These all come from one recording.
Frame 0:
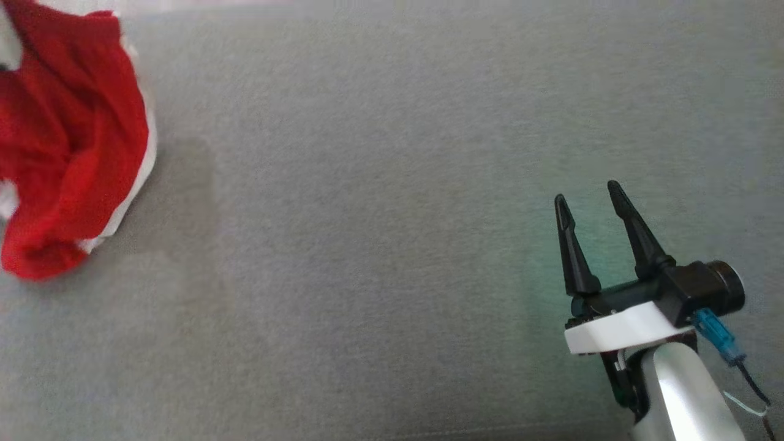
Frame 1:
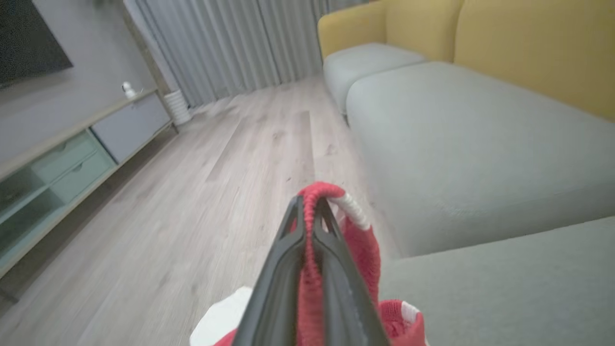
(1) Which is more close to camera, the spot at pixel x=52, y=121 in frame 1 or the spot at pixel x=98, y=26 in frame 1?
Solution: spot at pixel x=52, y=121 in frame 1
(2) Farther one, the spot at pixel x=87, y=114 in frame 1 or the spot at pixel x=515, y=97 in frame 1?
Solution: spot at pixel x=87, y=114 in frame 1
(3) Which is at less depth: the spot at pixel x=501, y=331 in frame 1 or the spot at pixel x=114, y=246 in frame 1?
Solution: spot at pixel x=501, y=331 in frame 1
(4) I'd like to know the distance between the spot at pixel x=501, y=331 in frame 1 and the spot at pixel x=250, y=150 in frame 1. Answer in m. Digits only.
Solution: 1.7
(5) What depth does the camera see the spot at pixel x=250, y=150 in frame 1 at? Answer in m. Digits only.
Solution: 1.8
